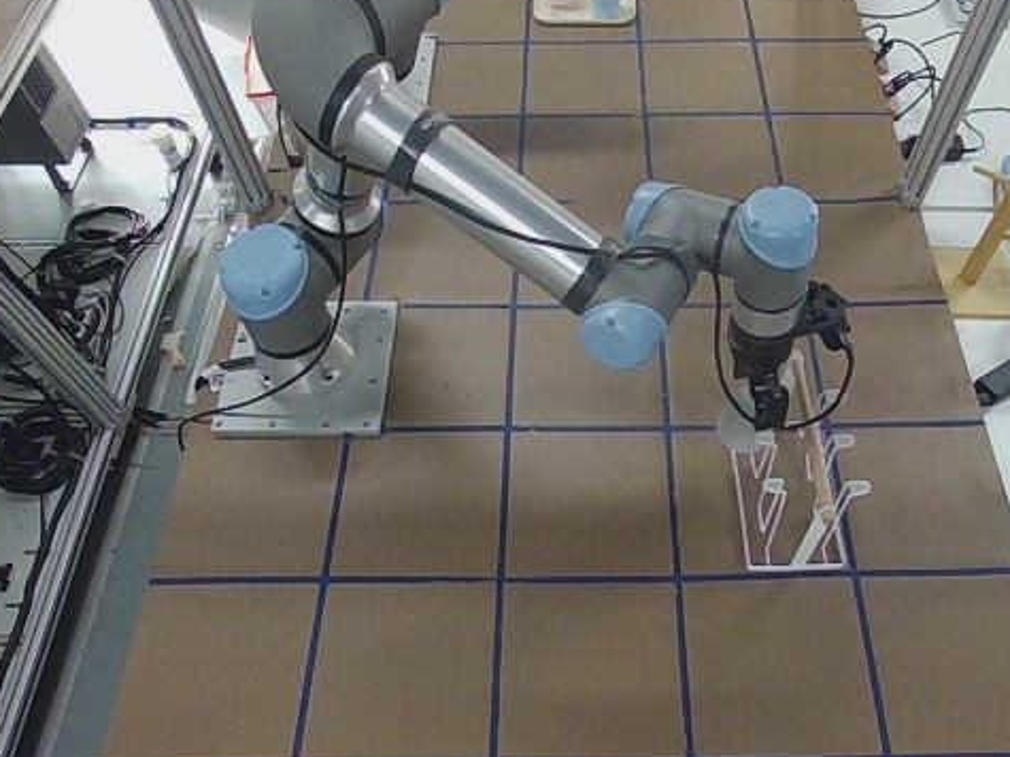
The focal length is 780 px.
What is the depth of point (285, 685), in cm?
99.3
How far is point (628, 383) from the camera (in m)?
1.221
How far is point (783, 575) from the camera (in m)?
1.060
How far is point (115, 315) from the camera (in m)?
2.126
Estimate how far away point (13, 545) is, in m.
1.802
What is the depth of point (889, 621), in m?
1.027
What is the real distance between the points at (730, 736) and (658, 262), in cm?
57.4
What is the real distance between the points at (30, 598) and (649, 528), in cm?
148.5
